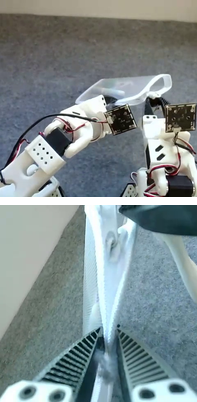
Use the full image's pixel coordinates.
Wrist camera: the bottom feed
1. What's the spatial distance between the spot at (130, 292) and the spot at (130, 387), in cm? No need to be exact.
22 cm.
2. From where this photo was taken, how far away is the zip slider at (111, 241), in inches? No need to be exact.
5 in.
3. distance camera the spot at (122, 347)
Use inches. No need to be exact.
4 in.
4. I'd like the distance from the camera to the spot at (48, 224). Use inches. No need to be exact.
19 in.
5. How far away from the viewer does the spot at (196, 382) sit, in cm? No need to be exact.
20 cm.
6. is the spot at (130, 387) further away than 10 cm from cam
No.
